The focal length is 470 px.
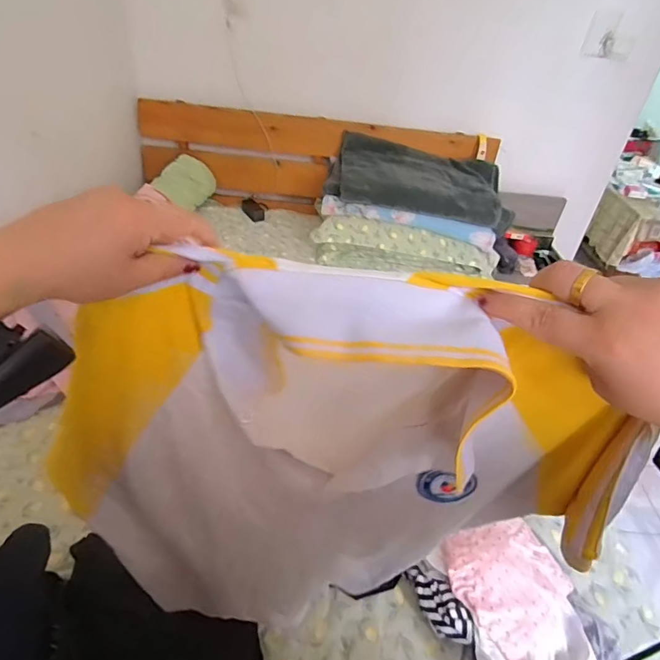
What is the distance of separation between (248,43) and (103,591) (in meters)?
1.812

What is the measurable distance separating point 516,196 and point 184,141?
1.461 m

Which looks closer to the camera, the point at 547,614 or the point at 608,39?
the point at 547,614

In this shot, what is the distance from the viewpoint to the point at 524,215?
2.129 metres

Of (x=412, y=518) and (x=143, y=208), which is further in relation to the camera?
(x=412, y=518)

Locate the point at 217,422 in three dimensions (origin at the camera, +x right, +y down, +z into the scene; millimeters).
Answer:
(-90, 74, 375)

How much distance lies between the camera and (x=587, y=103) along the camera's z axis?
6.067 ft

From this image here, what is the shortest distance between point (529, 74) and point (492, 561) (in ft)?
5.950

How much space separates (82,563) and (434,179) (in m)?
1.603

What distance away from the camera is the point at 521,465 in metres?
0.372

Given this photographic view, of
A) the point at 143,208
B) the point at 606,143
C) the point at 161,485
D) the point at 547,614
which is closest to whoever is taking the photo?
the point at 143,208

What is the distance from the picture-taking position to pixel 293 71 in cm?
188.5

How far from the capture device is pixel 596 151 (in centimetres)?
193.1

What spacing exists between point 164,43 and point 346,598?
74.18 inches

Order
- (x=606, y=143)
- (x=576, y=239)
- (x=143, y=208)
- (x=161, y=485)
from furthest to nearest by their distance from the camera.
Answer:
(x=576, y=239) > (x=606, y=143) > (x=161, y=485) > (x=143, y=208)

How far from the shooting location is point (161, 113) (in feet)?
6.074

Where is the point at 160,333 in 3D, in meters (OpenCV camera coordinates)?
(-0.128, 0.002, 0.353)

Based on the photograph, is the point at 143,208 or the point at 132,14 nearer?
the point at 143,208

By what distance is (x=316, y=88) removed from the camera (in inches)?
75.69

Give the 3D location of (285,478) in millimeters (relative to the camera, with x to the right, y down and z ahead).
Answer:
(-37, 123, 388)

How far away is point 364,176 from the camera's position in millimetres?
1714

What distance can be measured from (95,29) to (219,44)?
0.423 meters

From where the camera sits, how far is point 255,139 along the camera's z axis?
6.363 ft
